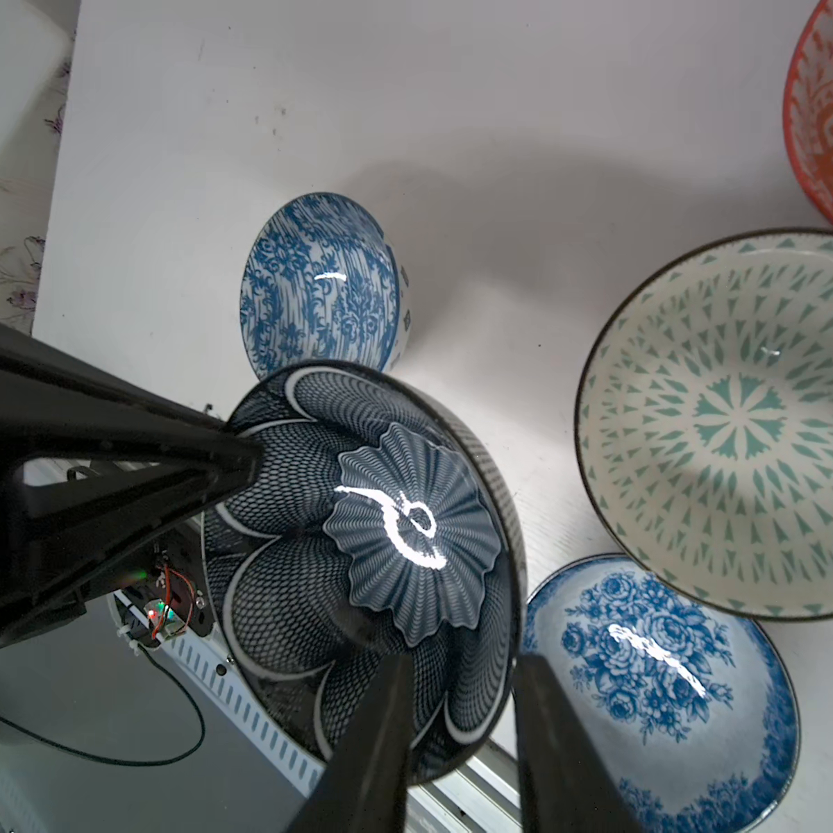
Question: To point the jaws dead-on at the blue rose bowl at (x=323, y=305), how much should they move horizontally and vertically in the gripper frame?
(a) 0.09 metres to the left, 0.01 metres up (b) 0.09 metres to the right, 0.01 metres up
Answer: a

Question: Checking alignment with the top bowl at (x=795, y=397): does the arm go left or right?
(a) right (b) left
Answer: a

Question: Point the gripper at the top bowl at (x=795, y=397): going by the camera picture, up or down?
(a) down (b) up
Answer: b

Question: Along the direction of approach, how far does the blue rose bowl at (x=323, y=305) lie ahead of the tips?
(a) 0.25 metres (b) 0.10 metres (c) 0.16 metres (d) 0.39 metres
Answer: a

